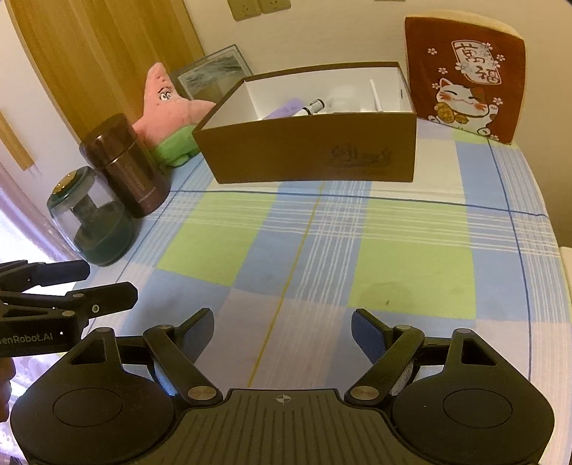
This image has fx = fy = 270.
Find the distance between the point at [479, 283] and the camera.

26.0 centimeters

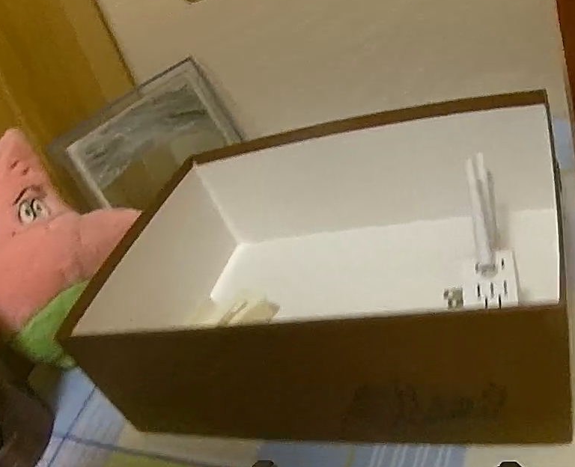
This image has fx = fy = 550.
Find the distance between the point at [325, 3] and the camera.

61.7 centimeters

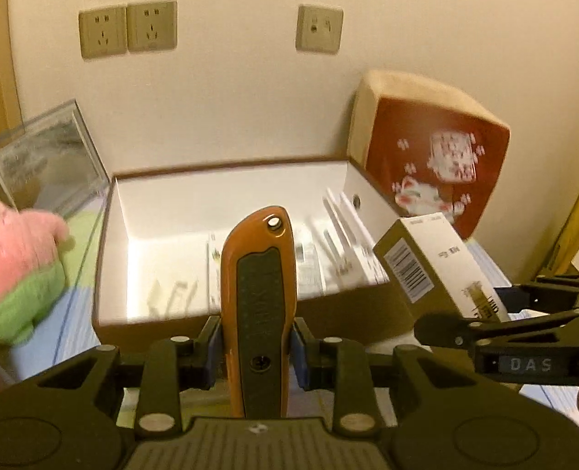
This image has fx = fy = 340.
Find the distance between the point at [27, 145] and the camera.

39.1 centimeters

